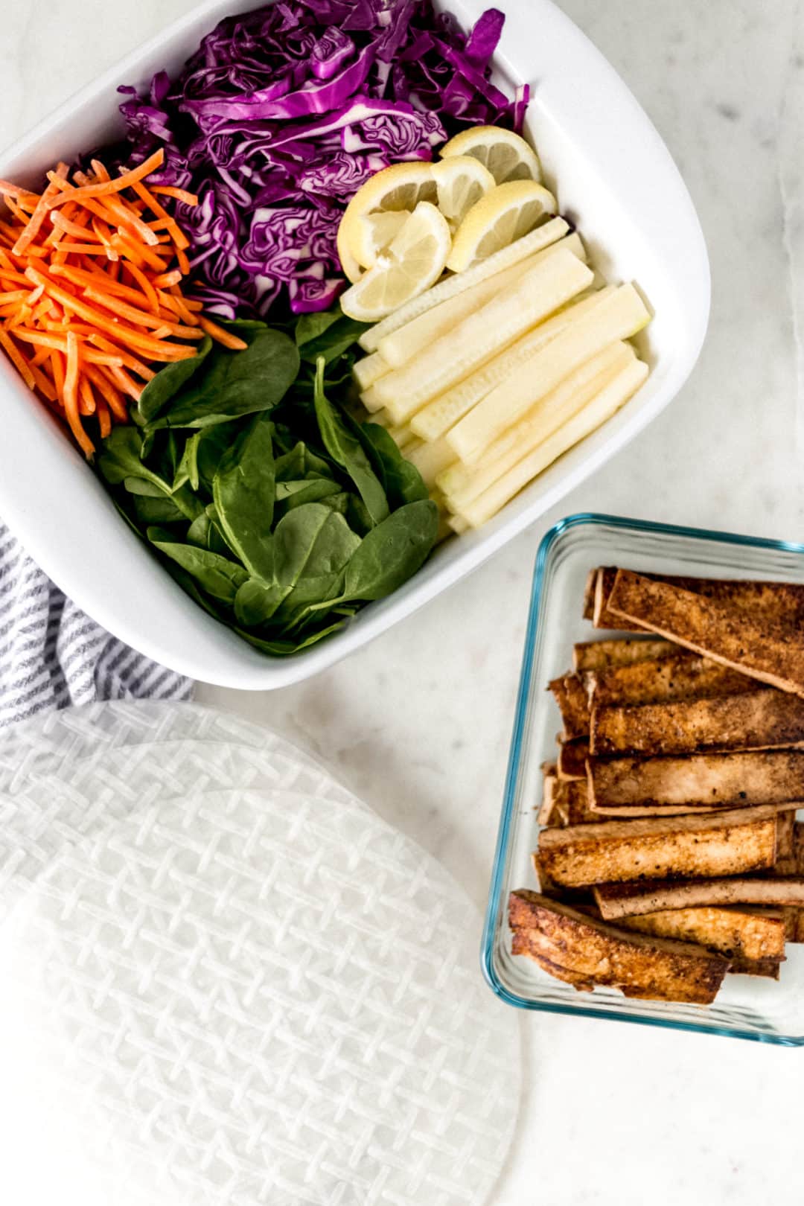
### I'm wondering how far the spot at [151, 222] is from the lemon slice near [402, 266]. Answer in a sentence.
The actual distance between the lemon slice near [402, 266] and the spot at [151, 222] is close to 9.6 cm.

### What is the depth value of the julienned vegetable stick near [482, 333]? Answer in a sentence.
The julienned vegetable stick near [482, 333] appears at a camera distance of 64.7 cm.

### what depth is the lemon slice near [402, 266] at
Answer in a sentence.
The distance from the camera to the lemon slice near [402, 266] comes out to 64.3 cm.

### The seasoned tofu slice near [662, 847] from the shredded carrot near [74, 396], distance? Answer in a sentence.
The seasoned tofu slice near [662, 847] and the shredded carrot near [74, 396] sit about 28.7 cm from each other.

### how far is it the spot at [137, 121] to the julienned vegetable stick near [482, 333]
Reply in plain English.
Straight-line distance, the spot at [137, 121] to the julienned vegetable stick near [482, 333]: 15.1 cm.

